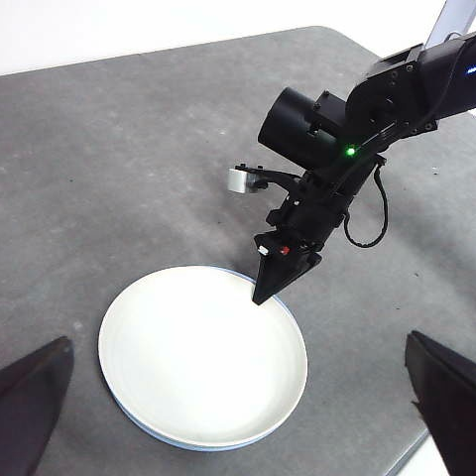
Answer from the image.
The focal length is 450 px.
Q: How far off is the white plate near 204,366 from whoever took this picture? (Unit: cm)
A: 45.5
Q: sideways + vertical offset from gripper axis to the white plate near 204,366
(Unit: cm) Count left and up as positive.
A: (3.8, -20.9)
